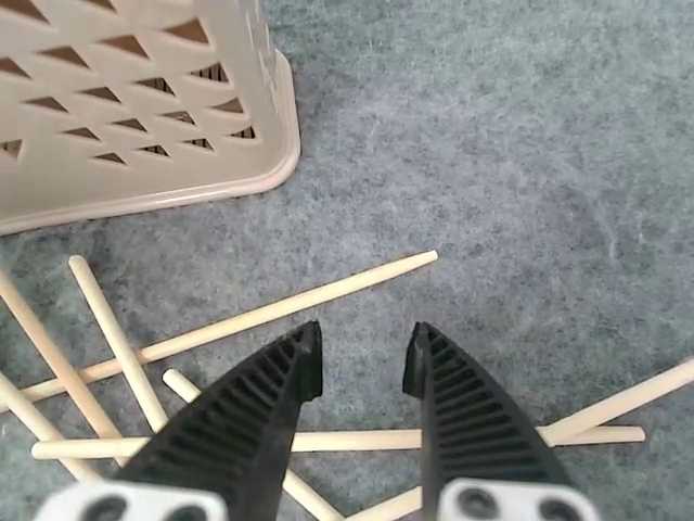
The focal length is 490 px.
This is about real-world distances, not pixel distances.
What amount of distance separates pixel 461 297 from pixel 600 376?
0.051m

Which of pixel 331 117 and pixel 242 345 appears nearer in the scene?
pixel 242 345

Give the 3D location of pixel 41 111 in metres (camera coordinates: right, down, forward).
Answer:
(-0.089, -0.042, 0.138)

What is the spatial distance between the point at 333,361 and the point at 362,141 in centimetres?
8.9

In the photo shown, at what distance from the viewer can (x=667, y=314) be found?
166 mm

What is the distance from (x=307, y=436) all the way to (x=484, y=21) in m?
0.184

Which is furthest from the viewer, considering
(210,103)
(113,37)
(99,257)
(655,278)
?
(99,257)

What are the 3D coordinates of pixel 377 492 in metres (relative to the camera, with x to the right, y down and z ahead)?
(0.006, 0.074, 0.158)

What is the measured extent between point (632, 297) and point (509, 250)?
0.044 meters

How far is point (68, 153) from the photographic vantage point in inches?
6.29

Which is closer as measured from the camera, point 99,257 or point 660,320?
point 660,320

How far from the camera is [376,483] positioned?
0.520 feet

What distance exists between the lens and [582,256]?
0.175 meters

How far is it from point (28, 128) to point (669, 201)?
214 millimetres

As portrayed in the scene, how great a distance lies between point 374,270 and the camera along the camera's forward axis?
18.2cm

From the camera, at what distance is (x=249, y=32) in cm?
13.7

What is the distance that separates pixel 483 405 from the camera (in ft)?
0.326

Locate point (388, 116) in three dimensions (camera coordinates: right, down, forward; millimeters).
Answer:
(13, -60, 201)

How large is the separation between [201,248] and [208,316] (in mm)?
28

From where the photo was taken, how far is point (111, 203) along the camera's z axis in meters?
0.193

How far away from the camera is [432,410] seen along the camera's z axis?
0.099m

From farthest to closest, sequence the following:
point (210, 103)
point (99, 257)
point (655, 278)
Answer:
point (99, 257) > point (655, 278) > point (210, 103)

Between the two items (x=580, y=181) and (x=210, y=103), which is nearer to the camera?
(x=210, y=103)
